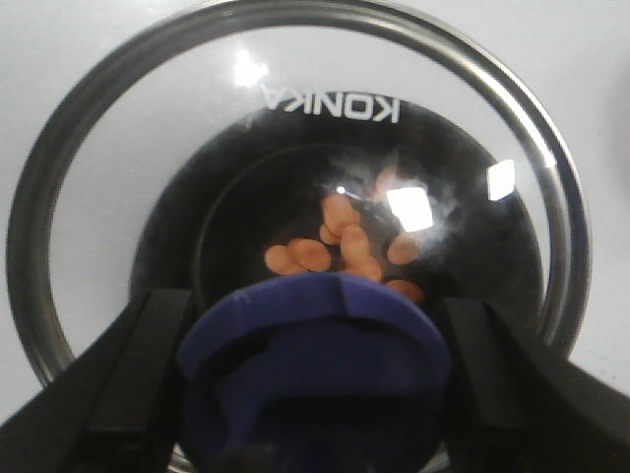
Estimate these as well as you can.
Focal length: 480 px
Input: Can you see whether the spot at pixel <297, 212> or the spot at pixel <418, 340> is farther from the camera?
Output: the spot at pixel <297, 212>
Input: Looking at this photo, would you say the spot at pixel <506, 75> is nearer to the camera than the spot at pixel <63, 446>?
Output: no
Input: Range to the spot at pixel <565, 107>?
Output: 0.294 m
